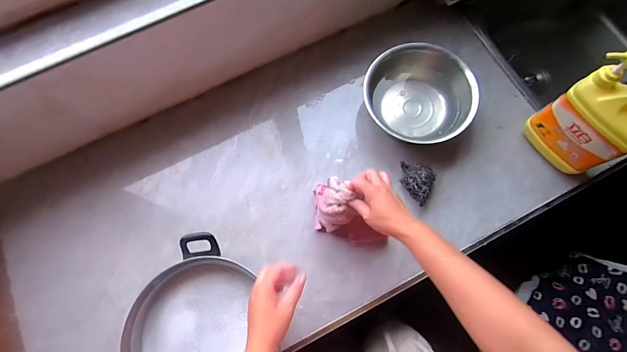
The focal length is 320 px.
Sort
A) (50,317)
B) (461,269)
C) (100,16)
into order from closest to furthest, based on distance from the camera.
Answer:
(461,269)
(100,16)
(50,317)

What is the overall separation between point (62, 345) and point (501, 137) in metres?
1.000

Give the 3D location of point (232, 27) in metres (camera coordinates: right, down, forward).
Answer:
(-0.195, -0.357, 0.759)

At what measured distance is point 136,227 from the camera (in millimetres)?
680

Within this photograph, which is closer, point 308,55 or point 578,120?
point 578,120

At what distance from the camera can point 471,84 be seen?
0.664 meters

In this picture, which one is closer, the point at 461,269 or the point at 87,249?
the point at 461,269

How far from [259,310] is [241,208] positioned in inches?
11.57

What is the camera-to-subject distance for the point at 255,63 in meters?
0.812

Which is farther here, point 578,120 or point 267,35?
point 267,35

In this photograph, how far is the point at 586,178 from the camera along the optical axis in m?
0.680

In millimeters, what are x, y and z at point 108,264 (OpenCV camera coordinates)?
(-428, 185, 659)

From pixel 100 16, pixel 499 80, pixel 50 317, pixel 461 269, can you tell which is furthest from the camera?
pixel 499 80

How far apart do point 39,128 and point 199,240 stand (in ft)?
1.449

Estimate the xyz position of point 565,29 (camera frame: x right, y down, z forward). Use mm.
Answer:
(851, -495, 1075)

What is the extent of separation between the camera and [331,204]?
55.7 centimetres

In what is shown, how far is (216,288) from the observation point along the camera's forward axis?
614 mm

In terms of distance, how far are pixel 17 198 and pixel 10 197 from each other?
0.018 metres

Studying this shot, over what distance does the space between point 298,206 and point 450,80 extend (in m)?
0.432

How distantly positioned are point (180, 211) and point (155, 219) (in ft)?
0.175

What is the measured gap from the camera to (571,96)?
0.564m

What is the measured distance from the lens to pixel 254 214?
68.6 centimetres

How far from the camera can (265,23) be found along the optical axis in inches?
30.43
